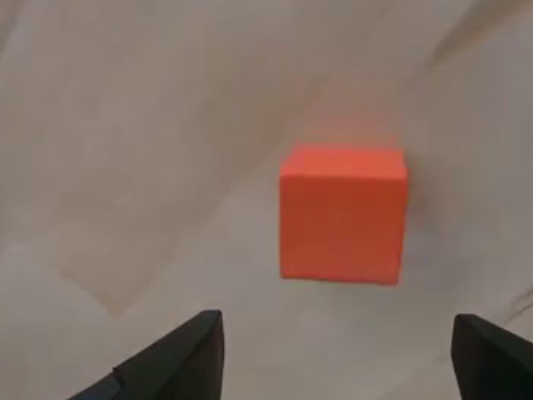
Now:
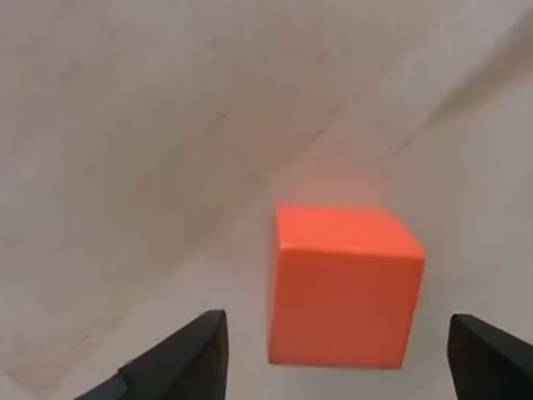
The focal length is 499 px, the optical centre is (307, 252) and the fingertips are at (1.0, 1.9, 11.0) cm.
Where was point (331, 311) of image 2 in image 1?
[327, 229]
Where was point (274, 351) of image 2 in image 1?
[284, 267]
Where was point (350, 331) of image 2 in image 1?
[346, 248]
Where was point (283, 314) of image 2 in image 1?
[287, 230]
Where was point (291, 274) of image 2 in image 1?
[290, 196]
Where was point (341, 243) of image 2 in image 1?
[333, 171]
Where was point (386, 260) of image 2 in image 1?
[372, 183]
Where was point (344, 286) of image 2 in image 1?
[337, 208]
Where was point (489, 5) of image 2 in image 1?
out of view
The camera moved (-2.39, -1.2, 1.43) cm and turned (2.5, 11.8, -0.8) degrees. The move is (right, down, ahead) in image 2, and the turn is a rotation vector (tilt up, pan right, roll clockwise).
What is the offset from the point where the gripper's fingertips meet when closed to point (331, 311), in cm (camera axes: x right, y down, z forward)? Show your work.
Same point in image 1: (327, 229)
Lens distortion: small
Without the rotation = (327, 229) rotated by (-2.5, -11.8, 0.8) degrees = (224, 250)
Shift in x = 224 - 331 = -107 px
Pixels from centre = 224 - 307 = -83 px
Depth = (focal length * move right - pixels from centre * move ahead) / shift = (499 * (-2.39) - (-83) * 1.43) / (-107) = (-1192.61 - (-118.69)) / (-107) = -1073.92 / (-107) = 10.0 cm
Right of the camera = (x - centre x) * depth / focal length = (331 - 307) * 10.0 / 499 = 0.5 cm
Down from the camera = (y - centre y) * depth / focal length = (311 - 252) * 10.0 / 499 = 1.2 cm
Offset = (right, down, depth) - fingertips = (0.5, 1.2, 10.0) - (1.0, 1.9, 11.0) = (-0.5, -0.7, -1.0) cm
Between the fingers? maybe
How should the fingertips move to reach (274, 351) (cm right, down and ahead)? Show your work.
Same point in image 1: (284, 267)
Lens distortion: small
Without the rotation = (284, 267) rotated by (-2.5, -11.8, 0.8) degrees = (178, 289)
Shift in x = 178 - 274 = -96 px
Pixels from centre = 178 - 307 = -129 px
Depth = (focal length * move right - pixels from centre * move ahead) / shift = (499 * (-2.39) - (-129) * 1.43) / (-96) = (-1192.61 - (-184.47)) / (-96) = -1008.14 / (-96) = 10.5 cm
Right of the camera = (x - centre x) * depth / focal length = (274 - 307) * 10.5 / 499 = -0.7 cm
Down from the camera = (y - centre y) * depth / focal length = (351 - 252) * 10.5 / 499 = 2.1 cm
Offset = (right, down, depth) - fingertips = (-0.7, 2.1, 10.5) - (1.0, 1.9, 11.0) = (-1.7, 0.2, -0.5) cm
Between the fingers? yes
